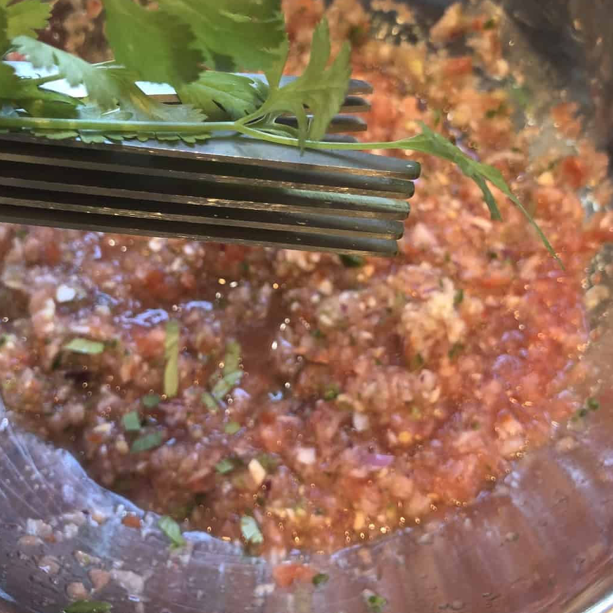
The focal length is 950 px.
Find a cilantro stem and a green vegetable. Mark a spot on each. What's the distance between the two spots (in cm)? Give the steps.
Cilantro stem: pixel (99, 125), depth: about 19.4 cm
Green vegetable: pixel (172, 358), depth: about 25.6 cm
Gap in the image plane: about 5.6 cm
Depth gap = 25.6 - 19.4 = 6.2 cm
Distance = sqrt(gap in the image plane^2 + depth gap^2) = sqrt(5.6^2 + 6.2^2) = 8.4 cm
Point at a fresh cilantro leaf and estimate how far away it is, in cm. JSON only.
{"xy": [99, 82], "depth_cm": 19.0}
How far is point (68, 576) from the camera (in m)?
0.212
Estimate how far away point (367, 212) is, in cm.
21.8
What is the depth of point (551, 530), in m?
0.220
